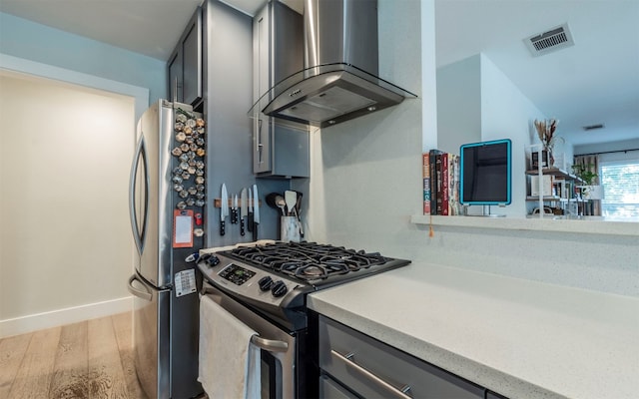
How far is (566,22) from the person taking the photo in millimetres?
2143

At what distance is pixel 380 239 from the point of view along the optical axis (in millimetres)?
1472

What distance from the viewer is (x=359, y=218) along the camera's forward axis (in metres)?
1.59

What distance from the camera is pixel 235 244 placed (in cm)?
180

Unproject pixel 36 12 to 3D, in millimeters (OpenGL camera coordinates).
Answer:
(-1973, 1305, -1955)

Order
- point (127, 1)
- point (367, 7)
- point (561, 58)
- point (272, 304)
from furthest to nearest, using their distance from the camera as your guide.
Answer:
1. point (561, 58)
2. point (127, 1)
3. point (367, 7)
4. point (272, 304)

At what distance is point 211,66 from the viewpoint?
1754 mm

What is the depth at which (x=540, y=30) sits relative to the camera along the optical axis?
2.24 m

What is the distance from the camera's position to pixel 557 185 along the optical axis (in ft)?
13.0

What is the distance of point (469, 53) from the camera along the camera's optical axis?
8.41ft

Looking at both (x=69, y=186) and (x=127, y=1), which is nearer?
(x=127, y=1)

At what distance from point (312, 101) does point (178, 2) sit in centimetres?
132

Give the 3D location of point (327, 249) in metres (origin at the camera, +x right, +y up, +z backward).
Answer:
(0.04, -0.27, -1.48)

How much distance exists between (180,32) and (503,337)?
270 centimetres

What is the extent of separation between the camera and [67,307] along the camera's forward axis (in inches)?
108

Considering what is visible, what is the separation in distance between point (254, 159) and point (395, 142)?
945mm

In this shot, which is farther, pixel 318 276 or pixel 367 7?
pixel 367 7

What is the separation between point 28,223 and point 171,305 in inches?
86.0

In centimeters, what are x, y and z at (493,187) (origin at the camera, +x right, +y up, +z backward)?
(70, 5, -113)

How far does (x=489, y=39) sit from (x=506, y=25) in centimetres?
18

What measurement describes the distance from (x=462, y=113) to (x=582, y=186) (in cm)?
406

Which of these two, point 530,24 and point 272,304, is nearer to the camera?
point 272,304

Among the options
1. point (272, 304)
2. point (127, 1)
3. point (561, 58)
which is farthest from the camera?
point (561, 58)
